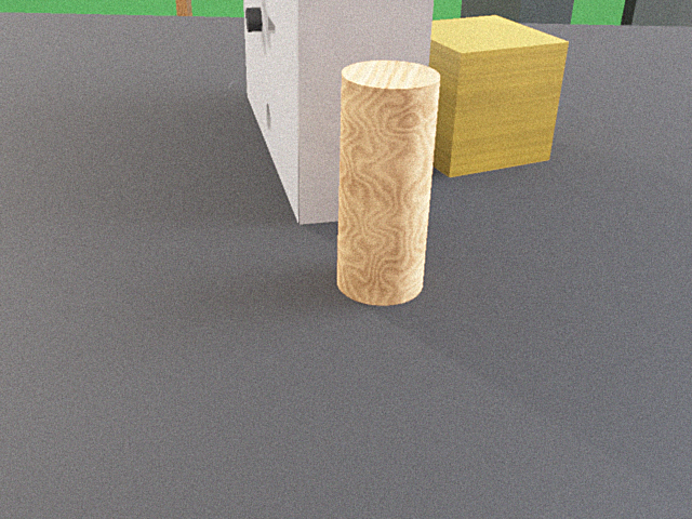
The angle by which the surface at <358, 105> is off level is 90 deg.
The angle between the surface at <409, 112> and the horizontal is 90 deg.
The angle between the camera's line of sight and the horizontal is 30 deg.
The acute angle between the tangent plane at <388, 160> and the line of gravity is 0 deg.
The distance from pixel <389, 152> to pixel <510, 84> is 5.4in.
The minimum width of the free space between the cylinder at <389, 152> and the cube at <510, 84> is 3.4in.
